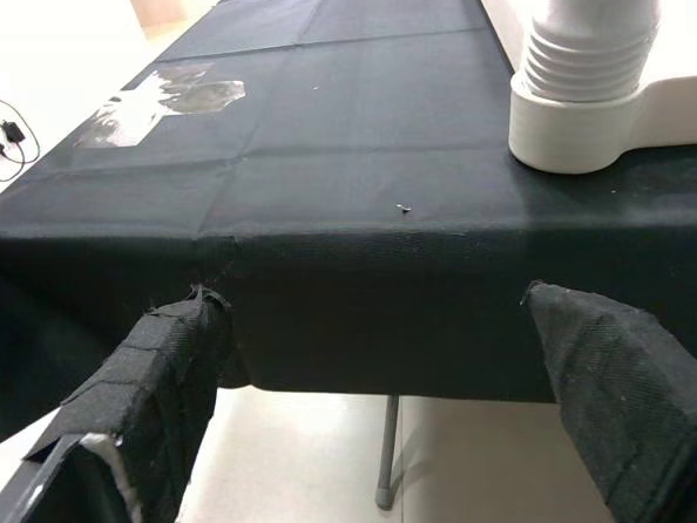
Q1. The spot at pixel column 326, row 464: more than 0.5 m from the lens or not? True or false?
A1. True.

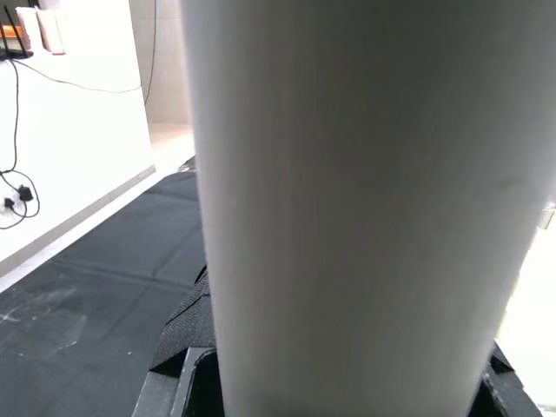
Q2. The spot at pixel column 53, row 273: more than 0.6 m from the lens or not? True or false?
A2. False.

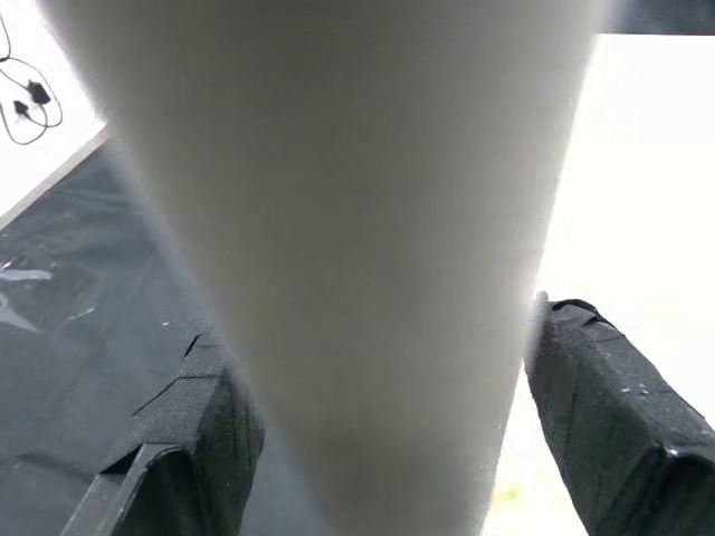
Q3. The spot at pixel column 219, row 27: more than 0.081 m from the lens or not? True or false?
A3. False.

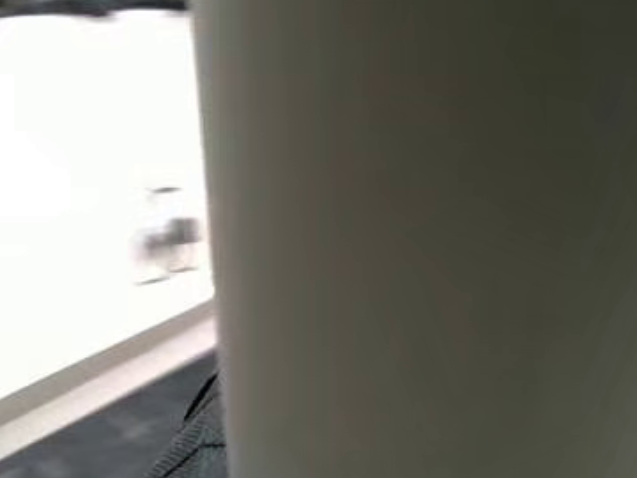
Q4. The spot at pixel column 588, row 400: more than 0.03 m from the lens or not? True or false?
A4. True.

